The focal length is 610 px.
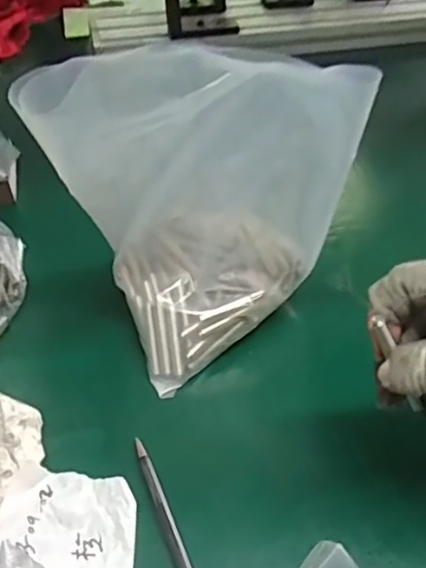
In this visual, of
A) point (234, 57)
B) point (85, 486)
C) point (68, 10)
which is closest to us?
point (234, 57)

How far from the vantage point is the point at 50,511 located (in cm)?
33.6

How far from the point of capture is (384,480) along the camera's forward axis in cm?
34.6

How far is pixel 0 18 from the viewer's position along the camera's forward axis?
0.798m

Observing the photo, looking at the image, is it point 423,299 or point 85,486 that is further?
point 85,486

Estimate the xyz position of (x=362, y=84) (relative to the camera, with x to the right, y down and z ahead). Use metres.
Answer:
(0.070, -0.092, 0.288)

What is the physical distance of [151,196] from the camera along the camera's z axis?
0.404 metres

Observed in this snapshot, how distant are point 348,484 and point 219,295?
5.91 inches

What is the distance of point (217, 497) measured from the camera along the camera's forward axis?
346 millimetres

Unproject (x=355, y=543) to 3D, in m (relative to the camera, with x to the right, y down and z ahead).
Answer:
(0.080, 0.145, 0.324)

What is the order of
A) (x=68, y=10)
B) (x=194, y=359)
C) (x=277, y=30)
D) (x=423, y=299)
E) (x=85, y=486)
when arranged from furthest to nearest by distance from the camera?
(x=68, y=10) → (x=277, y=30) → (x=194, y=359) → (x=85, y=486) → (x=423, y=299)

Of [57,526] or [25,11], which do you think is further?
[25,11]

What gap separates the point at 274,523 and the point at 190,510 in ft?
0.160

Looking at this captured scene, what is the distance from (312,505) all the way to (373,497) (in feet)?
0.118

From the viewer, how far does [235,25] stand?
2.427 ft

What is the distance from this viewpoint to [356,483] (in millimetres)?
347

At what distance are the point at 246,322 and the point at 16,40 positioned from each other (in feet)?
1.836

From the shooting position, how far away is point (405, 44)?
2.559 feet

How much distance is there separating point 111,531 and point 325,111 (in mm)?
250

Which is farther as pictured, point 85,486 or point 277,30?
point 277,30

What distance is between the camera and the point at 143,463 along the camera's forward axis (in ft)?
1.178

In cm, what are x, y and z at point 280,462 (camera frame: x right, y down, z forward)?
(4.1, 10.9, 36.1)

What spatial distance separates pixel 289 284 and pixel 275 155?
0.113 metres
